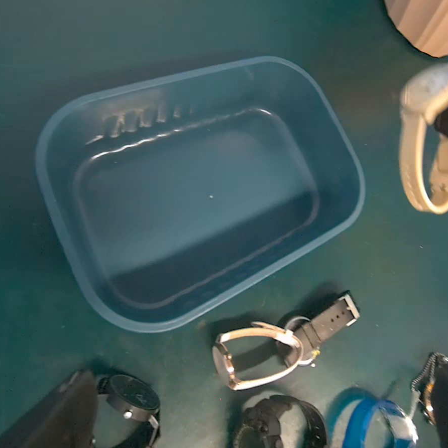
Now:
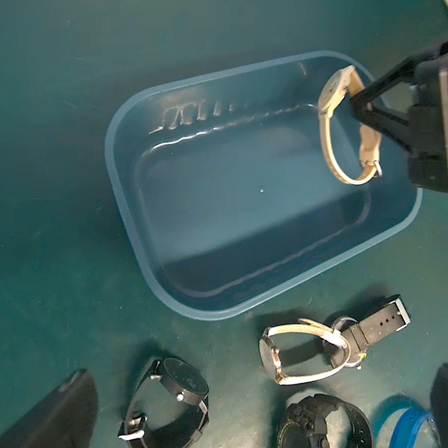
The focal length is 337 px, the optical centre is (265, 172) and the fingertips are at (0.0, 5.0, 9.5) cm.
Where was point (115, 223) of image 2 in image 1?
[51, 239]
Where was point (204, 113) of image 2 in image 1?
[148, 120]
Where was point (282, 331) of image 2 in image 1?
[235, 336]
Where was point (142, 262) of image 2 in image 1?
[81, 278]
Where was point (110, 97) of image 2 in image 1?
[41, 106]
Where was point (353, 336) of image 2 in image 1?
[306, 334]
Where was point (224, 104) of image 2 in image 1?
[168, 110]
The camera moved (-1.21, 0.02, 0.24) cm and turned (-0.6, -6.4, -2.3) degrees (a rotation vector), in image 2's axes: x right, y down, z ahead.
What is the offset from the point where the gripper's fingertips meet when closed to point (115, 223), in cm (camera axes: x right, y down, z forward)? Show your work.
In image 1: (51, 239)
Lens distortion: small, but non-square pixels can throw off triangulation
Estimated depth: about 26.7 cm
Right of the camera: about -11.9 cm
Down from the camera: about 3.8 cm
From the fingertips = (right, down, depth) - fingertips = (-11.9, 3.8, 26.7) - (0.0, 5.0, 9.5) = (-11.9, -1.2, 17.2) cm
Between the fingers? no
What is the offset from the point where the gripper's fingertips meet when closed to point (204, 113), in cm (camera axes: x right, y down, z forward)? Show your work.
In image 1: (148, 120)
Lens distortion: small
Without the rotation = (148, 120) rotated by (0.6, 6.4, 2.3) degrees = (191, 114)
Shift in x = 191 - 204 = -13 px
Pixels from centre = 191 - 265 = -74 px
Depth = (focal length * move right - pixels from centre * move ahead) / shift = (337 * (-1.21) - (-74) * 0.24) / (-13) = (-407.77 - (-17.76)) / (-13) = -390.01 / (-13) = 30.0 cm
Right of the camera: about -5.4 cm
Down from the camera: about -4.9 cm
From the fingertips = (right, down, depth) - fingertips = (-5.4, -4.9, 30.0) - (0.0, 5.0, 9.5) = (-5.4, -9.9, 20.5) cm
Between the fingers? no
